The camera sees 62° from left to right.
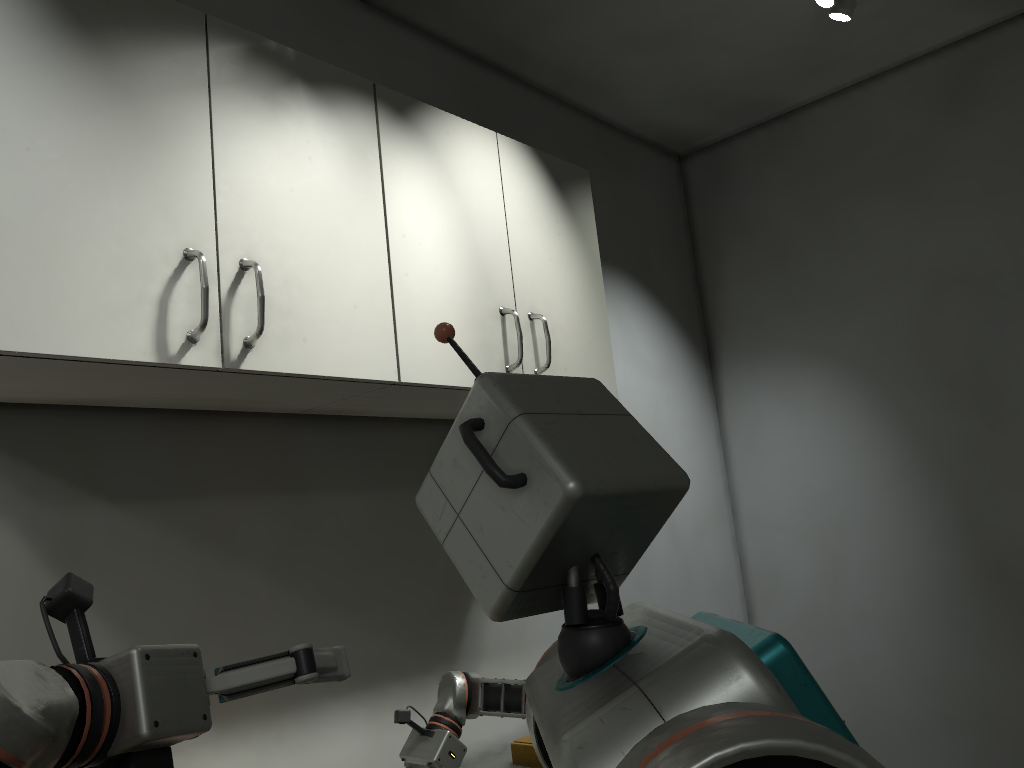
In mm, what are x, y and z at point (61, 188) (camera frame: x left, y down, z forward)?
(615, -267, 1160)

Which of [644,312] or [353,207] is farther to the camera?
[644,312]

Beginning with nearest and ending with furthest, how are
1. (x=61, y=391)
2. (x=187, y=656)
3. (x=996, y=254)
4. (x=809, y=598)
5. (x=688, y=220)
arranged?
(x=187, y=656) < (x=61, y=391) < (x=996, y=254) < (x=809, y=598) < (x=688, y=220)

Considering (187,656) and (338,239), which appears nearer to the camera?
(187,656)

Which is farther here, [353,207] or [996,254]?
[996,254]

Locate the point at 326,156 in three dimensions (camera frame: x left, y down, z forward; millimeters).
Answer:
(333, -408, 1525)

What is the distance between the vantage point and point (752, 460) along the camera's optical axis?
3.019 metres

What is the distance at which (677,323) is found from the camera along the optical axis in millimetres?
3032

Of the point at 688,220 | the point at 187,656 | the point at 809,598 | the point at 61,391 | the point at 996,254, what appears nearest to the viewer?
the point at 187,656

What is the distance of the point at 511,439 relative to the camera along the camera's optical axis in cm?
75.3

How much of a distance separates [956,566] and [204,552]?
2.168m

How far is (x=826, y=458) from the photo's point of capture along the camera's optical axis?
2.844 meters

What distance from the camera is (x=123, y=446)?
1482mm

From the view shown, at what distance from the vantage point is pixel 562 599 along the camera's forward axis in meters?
0.809

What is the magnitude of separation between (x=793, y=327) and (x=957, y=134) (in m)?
0.771

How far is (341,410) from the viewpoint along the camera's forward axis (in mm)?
1782

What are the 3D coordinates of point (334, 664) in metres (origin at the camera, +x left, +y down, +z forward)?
(0.136, 0.215, 0.653)

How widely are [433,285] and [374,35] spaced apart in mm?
870

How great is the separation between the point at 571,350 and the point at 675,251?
51.83 inches

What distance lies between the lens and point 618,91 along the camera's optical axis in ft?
8.971

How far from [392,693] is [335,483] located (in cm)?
46.2

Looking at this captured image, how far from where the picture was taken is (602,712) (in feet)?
2.044

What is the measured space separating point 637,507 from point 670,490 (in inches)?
1.50
